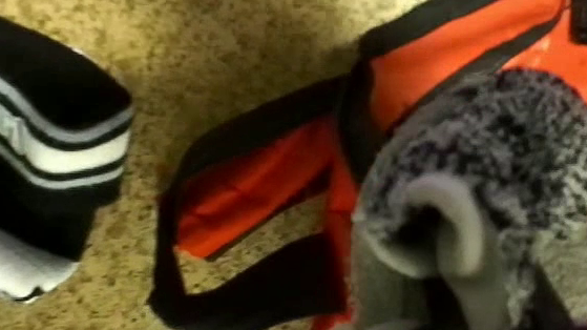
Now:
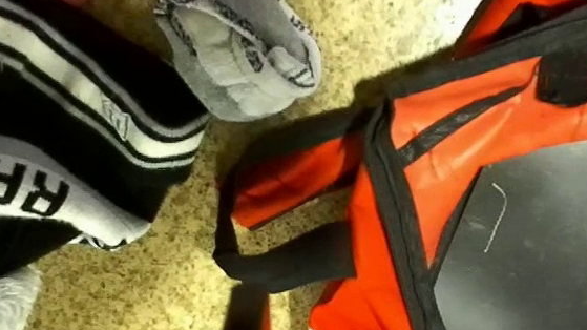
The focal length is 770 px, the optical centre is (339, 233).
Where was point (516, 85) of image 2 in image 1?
[540, 21]
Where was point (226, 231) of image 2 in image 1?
[168, 265]
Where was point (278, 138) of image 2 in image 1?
[227, 134]
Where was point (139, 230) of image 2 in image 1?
[59, 274]
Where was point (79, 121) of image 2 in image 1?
out of view
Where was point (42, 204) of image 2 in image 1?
out of view
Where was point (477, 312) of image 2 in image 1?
out of view
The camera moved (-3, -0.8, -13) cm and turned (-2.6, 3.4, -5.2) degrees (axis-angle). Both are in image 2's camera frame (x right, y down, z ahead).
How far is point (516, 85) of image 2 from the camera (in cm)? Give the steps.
Match in image 1: (540, 21)
Lens distortion: small
Corrected for the turn = (540, 21) rotated by (2.6, -3.4, 5.2) degrees = (514, 3)
Disparity in y = 3 − 85 = -82 px
Pixels from centre = 3 − 233 = -230 px
Depth = (focal length × move down − pixels from centre × move ahead) / disparity = (770 × (-0.8) − (-230) × (-13)) / (-82) = (-616 − 2990) / (-82) = -3606 / (-82) = 44.0 cm
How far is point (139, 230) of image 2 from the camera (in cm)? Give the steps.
Match in image 1: (59, 274)
Lens distortion: small
Corrected for the turn = (59, 274) rotated by (2.6, -3.4, 5.2) degrees = (5, 211)
Disparity in x = 5 − 139 = -134 px
Pixels from centre = 5 − 339 = -334 px
Depth = (focal length × move right − pixels from centre × move ahead) / disparity = (770 × (-3) − (-334) × (-13)) / (-134) = (-2310 − 4342) / (-134) = -6652 / (-134) = 49.6 cm
